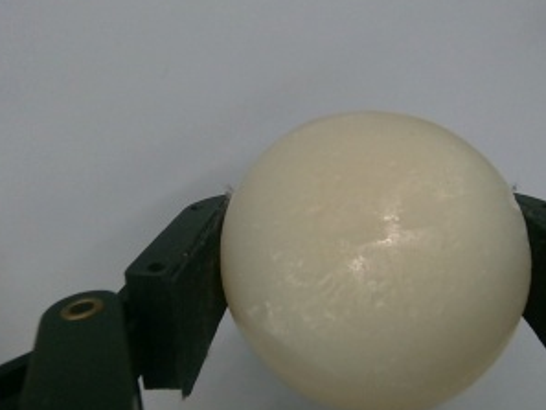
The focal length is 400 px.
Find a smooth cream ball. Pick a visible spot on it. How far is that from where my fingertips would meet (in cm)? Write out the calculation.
Where the fingertips would meet: at (359, 223), depth ~ 11.4 cm
Smooth cream ball: at (375, 258), depth ~ 6.3 cm
Forward = object depth - fingertip depth = 6.3 - 11.4 = -5.1 cm
Right of the fingertips ~ -0.2 cm
Down from the fingertips ~ 0.2 cm
Straight-line distance = sqrt(forward**2 + right**2 + down**2) = sqrt((-5.1)**2 + (-0.2)**2 + 0.2**2) = 5.1 cm
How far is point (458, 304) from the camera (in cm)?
6.2
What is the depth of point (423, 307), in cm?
6.1
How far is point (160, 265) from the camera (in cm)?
6.7
